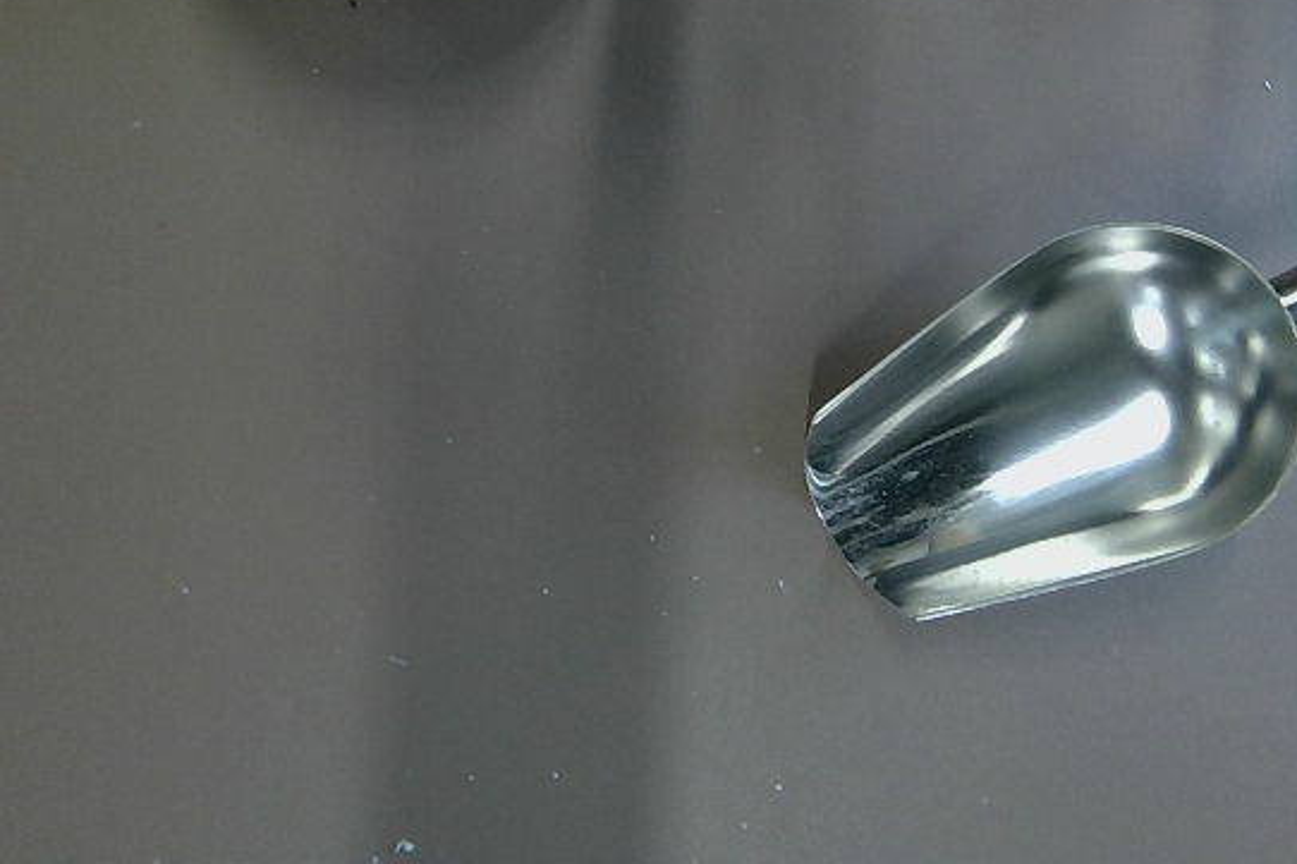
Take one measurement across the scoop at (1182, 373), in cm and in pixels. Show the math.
Real size ≈ 9.1 cm
Edges: (1143, 227), (1225, 534)
Apparent size = √((1225 − 1143)² + (534 − 227)²) = 318 px
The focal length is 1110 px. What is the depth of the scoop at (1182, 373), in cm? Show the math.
Distance from the camera = focal length × real size / apparent size = 1110 × 9.1 / 318 = 31.8 cm
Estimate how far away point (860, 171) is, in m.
0.358
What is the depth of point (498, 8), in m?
0.362
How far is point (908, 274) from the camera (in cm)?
35.7
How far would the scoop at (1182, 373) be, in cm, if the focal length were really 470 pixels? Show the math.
Distance from the camera = focal length × real size / apparent size = 470 × 9.1 / 318 = 13.4 cm
